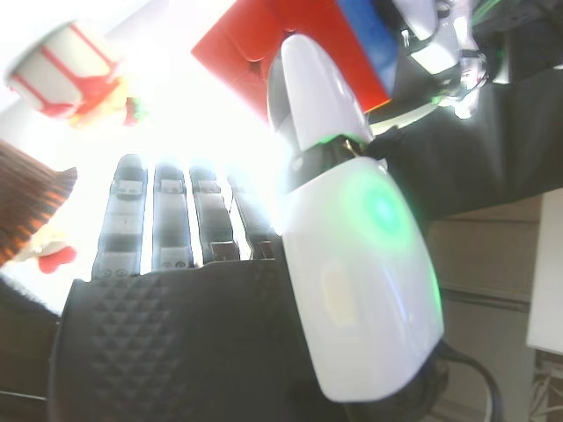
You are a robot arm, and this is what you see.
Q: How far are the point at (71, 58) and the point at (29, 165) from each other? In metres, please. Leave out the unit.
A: 0.088
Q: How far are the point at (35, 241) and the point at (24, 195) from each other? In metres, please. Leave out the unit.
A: 0.025
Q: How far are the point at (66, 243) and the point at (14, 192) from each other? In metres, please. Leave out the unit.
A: 0.037
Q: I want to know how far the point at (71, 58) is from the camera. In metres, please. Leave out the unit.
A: 0.162
